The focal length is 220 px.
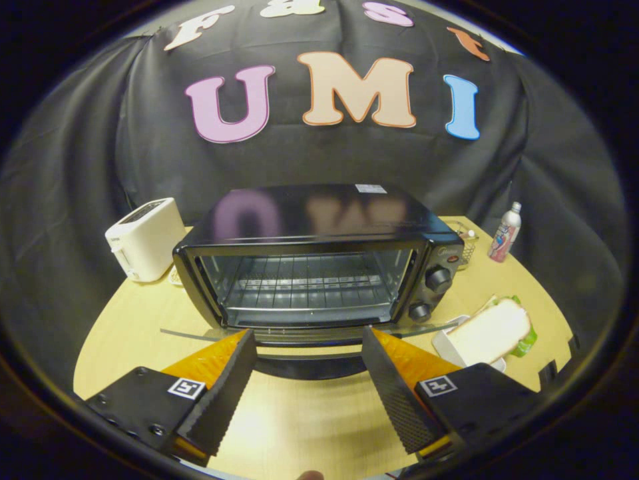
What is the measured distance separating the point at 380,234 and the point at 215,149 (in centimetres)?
62.5

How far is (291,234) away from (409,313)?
21.3 cm

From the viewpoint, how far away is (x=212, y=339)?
0.963 ft

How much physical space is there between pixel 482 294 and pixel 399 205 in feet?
1.086

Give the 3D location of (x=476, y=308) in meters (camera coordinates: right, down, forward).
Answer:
(0.330, 0.158, 0.346)

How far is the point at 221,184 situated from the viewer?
658 millimetres

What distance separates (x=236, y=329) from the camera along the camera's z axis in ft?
0.960

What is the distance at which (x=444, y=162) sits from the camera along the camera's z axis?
0.654 metres

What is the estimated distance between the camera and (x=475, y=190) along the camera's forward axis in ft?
2.342

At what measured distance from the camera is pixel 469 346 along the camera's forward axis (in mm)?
215

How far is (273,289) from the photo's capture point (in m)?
0.350

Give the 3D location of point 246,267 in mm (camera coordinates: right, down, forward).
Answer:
(-131, 55, 375)

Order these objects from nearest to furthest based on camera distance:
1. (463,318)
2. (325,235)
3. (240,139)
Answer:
(325,235) → (463,318) → (240,139)

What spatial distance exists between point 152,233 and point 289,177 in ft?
1.470

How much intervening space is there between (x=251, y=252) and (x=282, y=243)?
33 mm

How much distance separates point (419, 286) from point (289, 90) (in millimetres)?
652

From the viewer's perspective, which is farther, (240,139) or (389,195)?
(240,139)

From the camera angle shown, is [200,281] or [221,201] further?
[221,201]

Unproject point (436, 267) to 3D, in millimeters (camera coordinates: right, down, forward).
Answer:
(140, 35, 231)

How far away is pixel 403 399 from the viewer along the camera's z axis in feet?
0.196

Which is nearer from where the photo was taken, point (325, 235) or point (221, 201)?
point (325, 235)

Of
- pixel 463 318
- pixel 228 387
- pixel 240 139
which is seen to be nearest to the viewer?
pixel 228 387

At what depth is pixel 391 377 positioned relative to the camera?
7.8 centimetres
